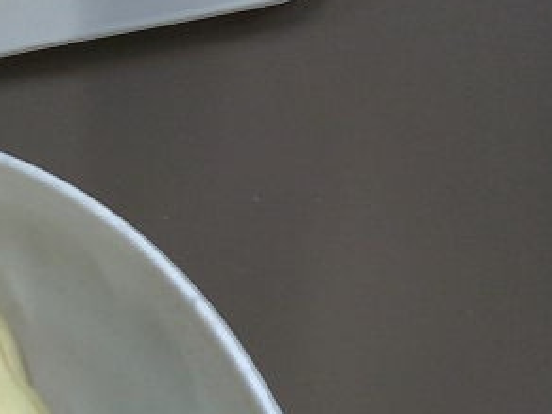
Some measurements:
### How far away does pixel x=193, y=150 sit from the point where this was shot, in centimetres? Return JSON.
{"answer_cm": 37.0}

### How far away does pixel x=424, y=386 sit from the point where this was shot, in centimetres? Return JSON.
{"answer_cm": 33.1}

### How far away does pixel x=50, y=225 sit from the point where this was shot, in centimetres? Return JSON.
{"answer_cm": 17.0}

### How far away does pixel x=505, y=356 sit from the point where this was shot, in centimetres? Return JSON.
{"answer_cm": 32.1}

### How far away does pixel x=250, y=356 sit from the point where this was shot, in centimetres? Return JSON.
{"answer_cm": 35.6}

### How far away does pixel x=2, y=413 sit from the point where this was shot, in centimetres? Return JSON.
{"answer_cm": 17.0}

